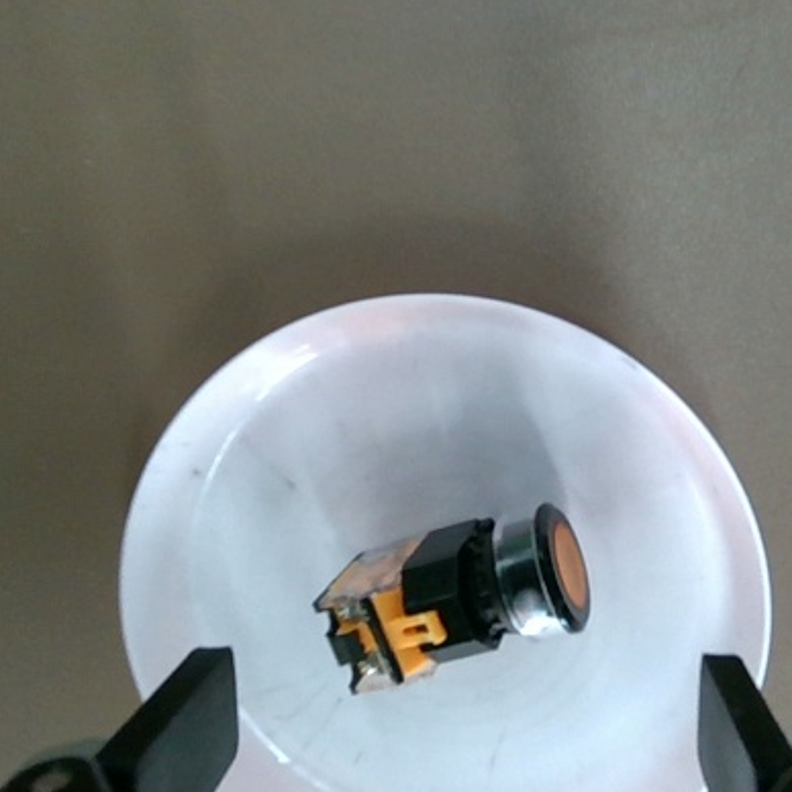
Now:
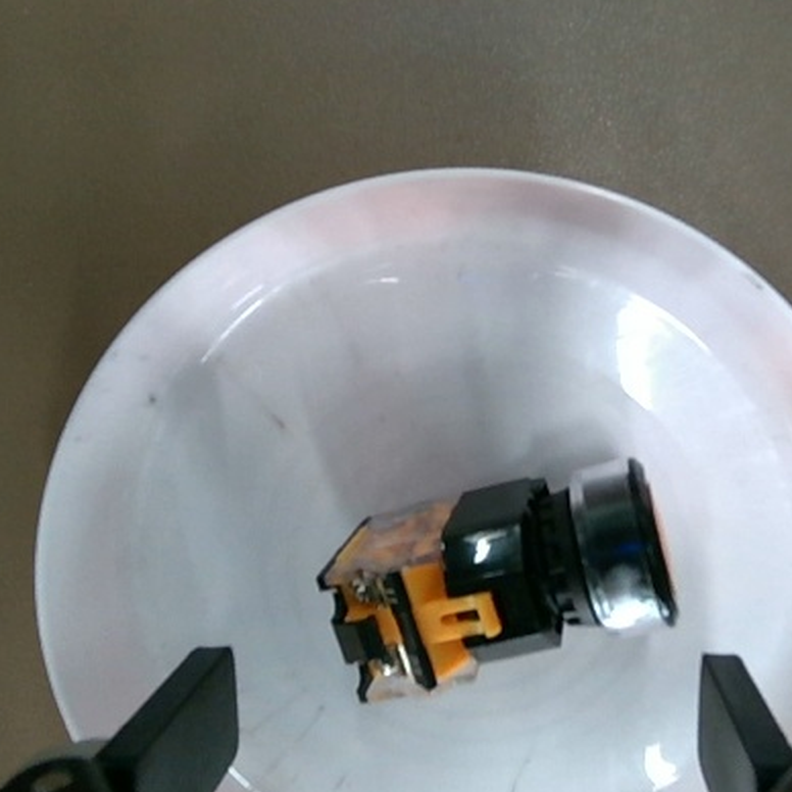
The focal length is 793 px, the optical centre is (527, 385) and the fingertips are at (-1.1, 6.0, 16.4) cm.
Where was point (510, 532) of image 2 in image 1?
[450, 565]
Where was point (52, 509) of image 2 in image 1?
[128, 558]
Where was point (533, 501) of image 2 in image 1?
[475, 538]
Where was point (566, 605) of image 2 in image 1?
[494, 618]
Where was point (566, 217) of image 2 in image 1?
[490, 323]
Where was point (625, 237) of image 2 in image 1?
[535, 335]
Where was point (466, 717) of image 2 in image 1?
[449, 704]
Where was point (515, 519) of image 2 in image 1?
[454, 555]
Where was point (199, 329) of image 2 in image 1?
[225, 419]
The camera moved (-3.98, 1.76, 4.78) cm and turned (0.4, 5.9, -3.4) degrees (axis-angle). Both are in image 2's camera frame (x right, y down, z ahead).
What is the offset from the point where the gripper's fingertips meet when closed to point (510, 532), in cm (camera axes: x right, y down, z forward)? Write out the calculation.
In image 1: (450, 565)
Lens distortion: small
Without the rotation = (450, 565) rotated by (-0.4, -5.9, 3.4) degrees = (355, 566)
Parallax in x = 355 - 510 = -155 px
Pixels from centre = 355 - 527 = -172 px
Depth = (focal length * move right - pixels from centre * move ahead) / parallax = (793 * (-3.98) - (-172) * 4.78) / (-155) = (-3156.14 - (-822.16)) / (-155) = -2333.98 / (-155) = 15.1 cm
Right of the camera = (x - centre x) * depth / focal length = (510 - 527) * 15.1 / 793 = -0.3 cm
Down from the camera = (y - centre y) * depth / focal length = (532 - 385) * 15.1 / 793 = 2.8 cm
Offset = (right, down, depth) - fingertips = (-0.3, 2.8, 15.1) - (-1.1, 6.0, 16.4) = (0.8, -3.2, -1.3) cm
Between the fingers? no
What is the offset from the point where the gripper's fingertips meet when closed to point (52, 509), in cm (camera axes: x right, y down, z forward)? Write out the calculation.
In image 1: (128, 558)
Lens distortion: small
Without the rotation = (128, 558) rotated by (-0.4, -5.9, 3.4) degrees = (8, 547)
Parallax in x = 8 - 52 = -44 px
Pixels from centre = 8 - 527 = -519 px
Depth = (focal length * move right - pixels from centre * move ahead) / parallax = (793 * (-3.98) - (-519) * 4.78) / (-44) = (-3156.14 - (-2480.82)) / (-44) = -675.32 / (-44) = 15.3 cm
Right of the camera = (x - centre x) * depth / focal length = (52 - 527) * 15.3 / 793 = -9.2 cm
Down from the camera = (y - centre y) * depth / focal length = (509 - 385) * 15.3 / 793 = 2.4 cm
Offset = (right, down, depth) - fingertips = (-9.2, 2.4, 15.3) - (-1.1, 6.0, 16.4) = (-8.1, -3.6, -1.1) cm
Between the fingers? no
